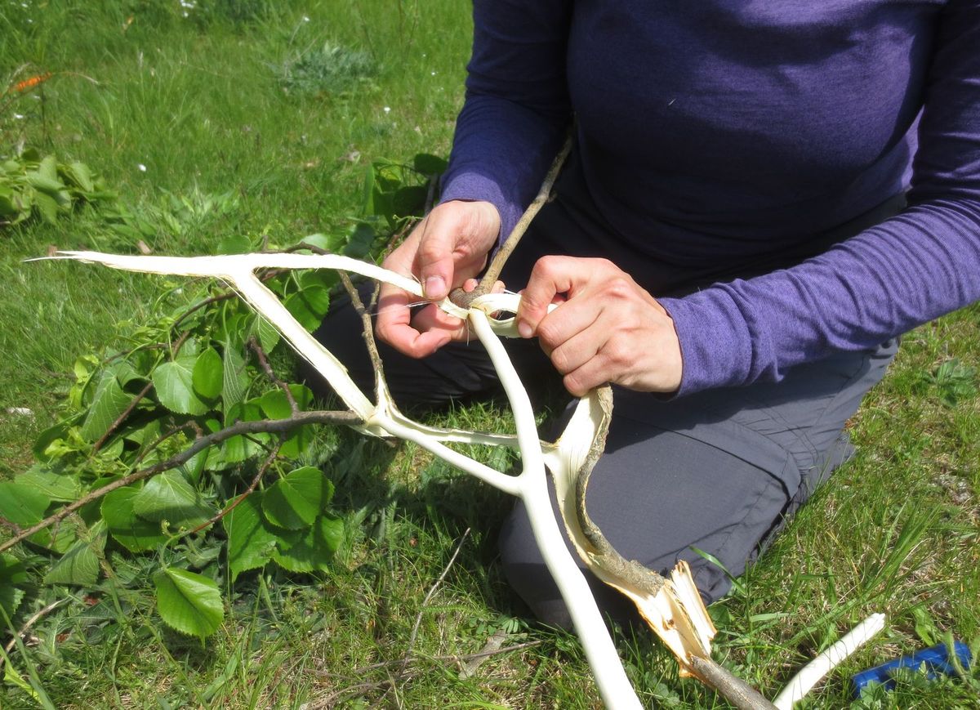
**Question:** What's the distance from my viewpoint to the blue plastic object? A rough figure will do.
**Answer:** 63 centimetres

**Question:** Distance, the gray trousers at pixel (656, 439) to the thin twig at pixel (434, 659)? A rough figure will do.
**Answer:** 22 centimetres

**Question:** From where this photo was taken, how far away is the cut branch at pixel (515, 231)? A rough figure will do.
**Answer:** 69 centimetres

**Question:** In this picture, how far from the camera is the thin twig at pixel (434, 659)? A rough figure will do.
**Answer:** 64 centimetres

**Question:** Work out how far the gray trousers is from the camera's viewpoint. A rough figure will do.
**Answer:** 71 centimetres

**Question:** The surface at (774, 314) — depth? A rough figure will do.
**Answer:** 63 centimetres

**Question:** Distance of the surface at (758, 330) from the lens? A rough figure will do.
**Answer:** 62 centimetres

